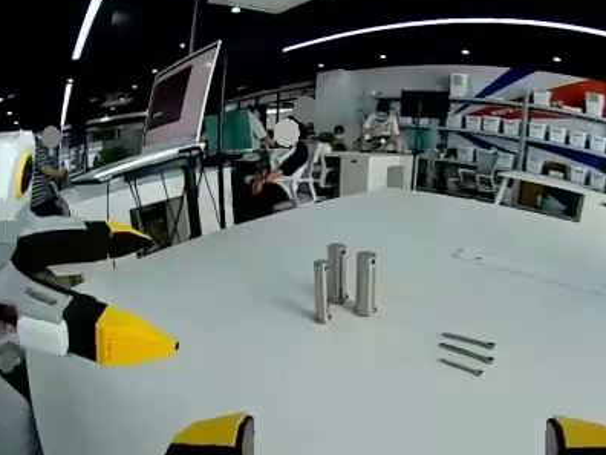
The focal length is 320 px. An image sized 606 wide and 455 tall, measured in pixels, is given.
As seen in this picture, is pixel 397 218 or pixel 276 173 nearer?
pixel 397 218

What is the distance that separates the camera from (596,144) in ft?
10.39

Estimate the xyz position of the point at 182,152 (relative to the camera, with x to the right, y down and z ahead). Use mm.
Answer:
(-254, -159, 631)

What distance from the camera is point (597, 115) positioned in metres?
3.09

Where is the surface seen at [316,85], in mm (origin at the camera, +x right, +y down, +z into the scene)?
(123, -2835, 6048)

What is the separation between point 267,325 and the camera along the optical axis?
314 millimetres

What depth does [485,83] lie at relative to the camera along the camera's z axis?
4.56 m

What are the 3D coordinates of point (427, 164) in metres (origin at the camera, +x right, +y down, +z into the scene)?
(1.995, -1.083, 5.009)

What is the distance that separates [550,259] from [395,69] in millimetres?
5863

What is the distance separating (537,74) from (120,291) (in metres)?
5.94

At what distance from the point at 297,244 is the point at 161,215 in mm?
2265

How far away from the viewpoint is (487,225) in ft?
2.17

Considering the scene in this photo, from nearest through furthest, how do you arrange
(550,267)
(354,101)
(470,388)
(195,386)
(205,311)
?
1. (470,388)
2. (195,386)
3. (205,311)
4. (550,267)
5. (354,101)

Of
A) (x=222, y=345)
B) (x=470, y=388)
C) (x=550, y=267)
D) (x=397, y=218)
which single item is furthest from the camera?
(x=397, y=218)

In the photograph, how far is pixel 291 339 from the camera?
0.29 metres

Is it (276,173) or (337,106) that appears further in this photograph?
(337,106)

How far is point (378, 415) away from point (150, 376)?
0.638 ft

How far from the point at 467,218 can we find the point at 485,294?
447 millimetres

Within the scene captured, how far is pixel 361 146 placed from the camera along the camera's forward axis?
15.631ft

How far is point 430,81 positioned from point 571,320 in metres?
5.81

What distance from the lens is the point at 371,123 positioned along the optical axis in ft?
15.42

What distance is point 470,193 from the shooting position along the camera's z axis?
439.5cm
